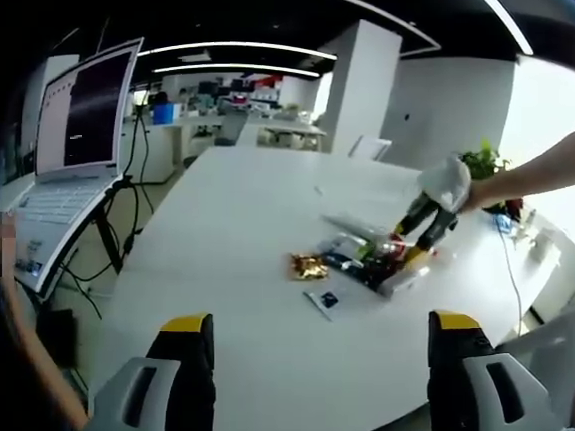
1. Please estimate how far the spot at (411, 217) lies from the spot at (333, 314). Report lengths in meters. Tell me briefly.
Around 0.22 metres.
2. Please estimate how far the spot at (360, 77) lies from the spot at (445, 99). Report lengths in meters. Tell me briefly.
Around 1.22 metres.
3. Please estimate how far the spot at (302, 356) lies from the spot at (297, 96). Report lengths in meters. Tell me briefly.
Around 6.52 metres.
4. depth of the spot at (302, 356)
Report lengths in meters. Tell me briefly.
0.20 metres.
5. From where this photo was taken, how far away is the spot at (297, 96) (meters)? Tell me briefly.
Maybe 5.58 metres.
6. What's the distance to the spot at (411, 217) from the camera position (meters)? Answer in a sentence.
The depth is 0.34 metres.
